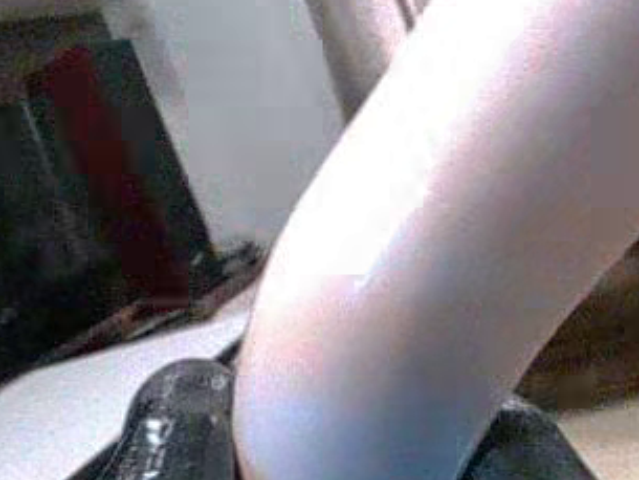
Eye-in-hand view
**At what distance from the camera does the point at <508, 235> appear? Measure in mm. Number only.**
64

**Between the point at <508, 235> and the surface at <298, 388>, what's the distance? Measure in mm. Number only.**
20

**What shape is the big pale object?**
It is long and rounded, like a thick tube with a curved side.

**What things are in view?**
A large pale rounded object, black gripper parts, a dark panel with a red band, a pale wall

**How far away does the surface at <535, 139> sit from the point where this was shot? Measure in mm. Number only.**
63

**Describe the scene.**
A large, smooth, pale object fills much of the view, close to the camera and brightly lit. Shiny black parts, probably the gripper's, show at the bottom edge. Behind are a pale wall and a dark, blurry area with a red band on the left.

